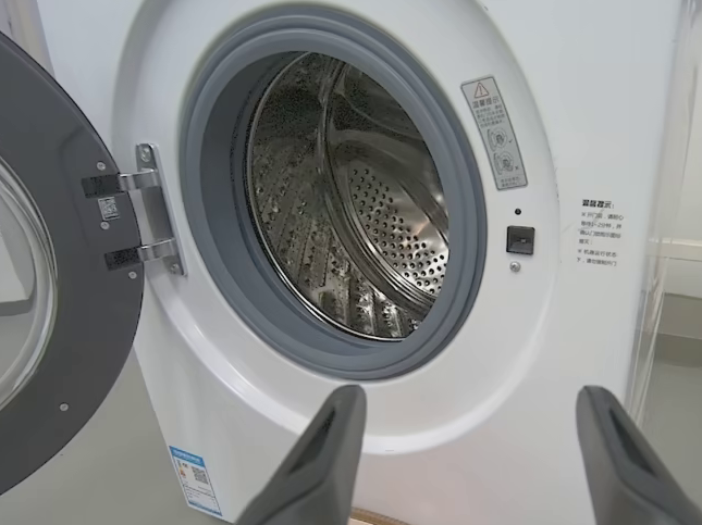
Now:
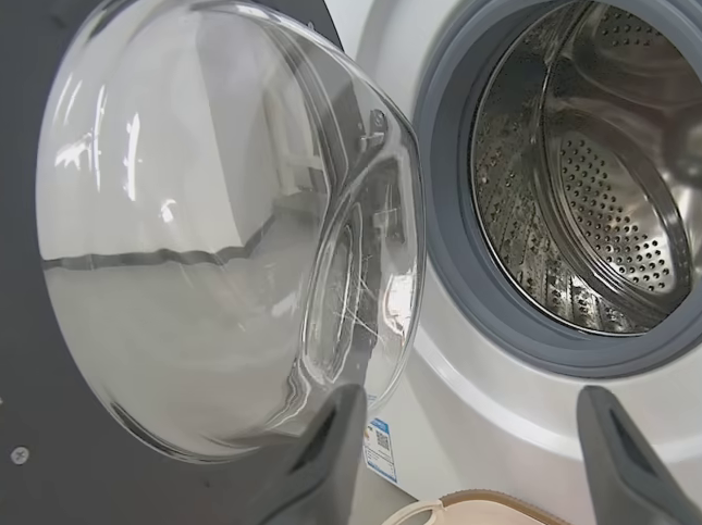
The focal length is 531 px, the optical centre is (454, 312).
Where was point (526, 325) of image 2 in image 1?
[319, 340]
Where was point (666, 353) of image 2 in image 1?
[428, 349]
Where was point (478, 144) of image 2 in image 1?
[254, 177]
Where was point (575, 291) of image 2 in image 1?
[378, 306]
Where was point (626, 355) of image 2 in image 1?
[399, 356]
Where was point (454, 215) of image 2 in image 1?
[238, 246]
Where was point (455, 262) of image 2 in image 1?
[243, 290]
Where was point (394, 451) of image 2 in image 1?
[212, 484]
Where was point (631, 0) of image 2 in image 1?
[349, 54]
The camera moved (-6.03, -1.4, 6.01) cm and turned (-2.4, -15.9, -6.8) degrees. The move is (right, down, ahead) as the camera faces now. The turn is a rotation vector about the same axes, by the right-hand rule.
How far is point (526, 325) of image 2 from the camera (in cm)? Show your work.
In image 1: (319, 340)
Lens distortion: small
Without the rotation = (319, 340) rotated by (2.4, 15.9, 6.8) degrees = (468, 310)
Shift in x = 468 - 526 = -58 px
Pixels from centre = 468 - 454 = 14 px
Depth = (focal length * move right - pixels from centre * move ahead) / shift = (531 * (-6.03) - 14 * 6.01) / (-58) = (-3201.93 - 84.14) / (-58) = -3286.07 / (-58) = 56.7 cm
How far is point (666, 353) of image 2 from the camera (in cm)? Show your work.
In image 1: (428, 349)
Lens distortion: small
Without the rotation = (428, 349) rotated by (2.4, 15.9, 6.8) degrees = (574, 333)
Shift in x = 574 - 666 = -92 px
Pixels from centre = 574 - 454 = 120 px
Depth = (focal length * move right - pixels from centre * move ahead) / shift = (531 * (-6.03) - 120 * 6.01) / (-92) = (-3201.93 - 721.2) / (-92) = -3923.13 / (-92) = 42.6 cm
